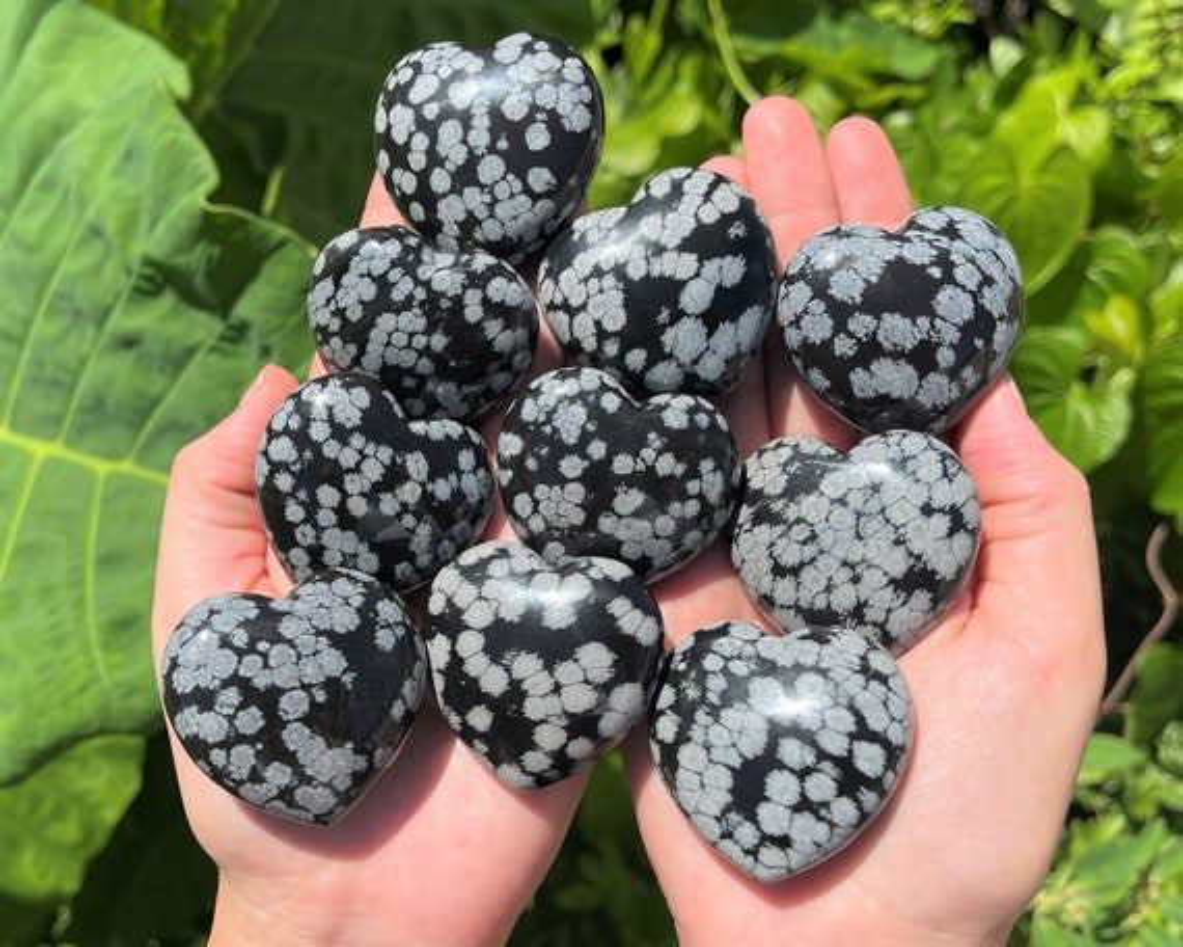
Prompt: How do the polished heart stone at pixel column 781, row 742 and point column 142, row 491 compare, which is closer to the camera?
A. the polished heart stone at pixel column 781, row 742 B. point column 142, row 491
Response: A

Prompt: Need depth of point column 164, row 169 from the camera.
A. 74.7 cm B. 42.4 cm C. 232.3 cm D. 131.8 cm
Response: B

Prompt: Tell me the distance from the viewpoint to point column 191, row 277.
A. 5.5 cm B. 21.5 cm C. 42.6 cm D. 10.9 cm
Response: C

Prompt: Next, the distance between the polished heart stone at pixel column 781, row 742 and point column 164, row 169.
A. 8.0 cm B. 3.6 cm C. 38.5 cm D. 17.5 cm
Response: D

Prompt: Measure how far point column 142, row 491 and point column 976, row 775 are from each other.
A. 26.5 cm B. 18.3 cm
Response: B

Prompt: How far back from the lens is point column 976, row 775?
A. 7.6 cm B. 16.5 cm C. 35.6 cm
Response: C

